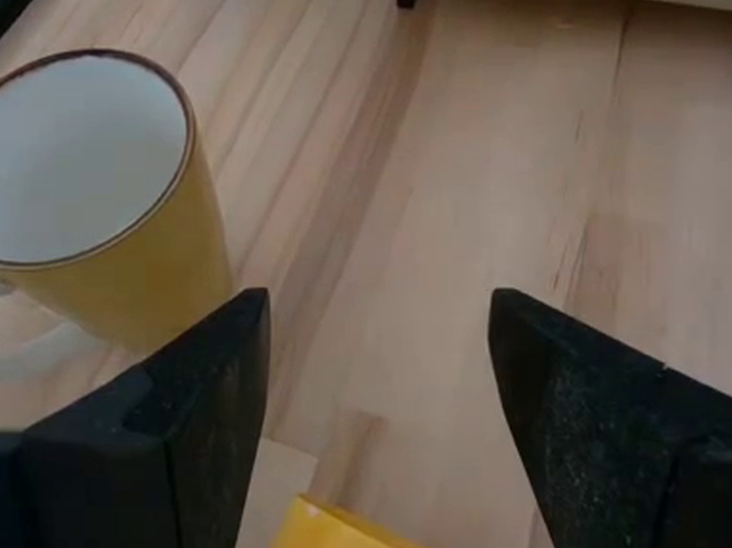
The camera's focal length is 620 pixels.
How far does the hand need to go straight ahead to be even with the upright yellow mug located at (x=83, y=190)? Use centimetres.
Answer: 10.5 cm.
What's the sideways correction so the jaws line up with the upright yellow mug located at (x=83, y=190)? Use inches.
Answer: Left: 3.8 in.
